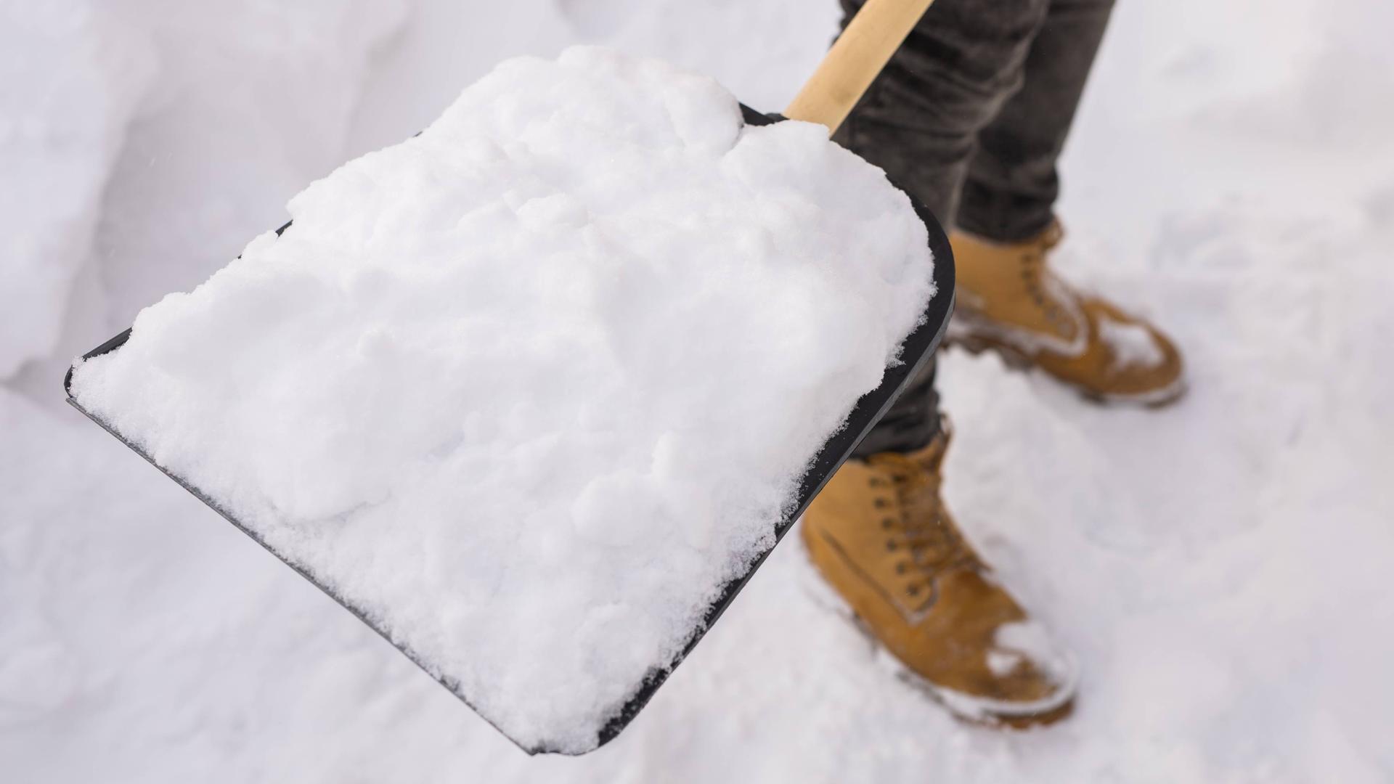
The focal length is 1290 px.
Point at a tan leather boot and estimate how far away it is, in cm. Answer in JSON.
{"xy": [931, 591], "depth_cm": 108.5}
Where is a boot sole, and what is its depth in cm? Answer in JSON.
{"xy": [927, 687], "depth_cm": 107.0}
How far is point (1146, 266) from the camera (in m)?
1.431
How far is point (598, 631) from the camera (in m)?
0.650
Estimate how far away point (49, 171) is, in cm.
109.9
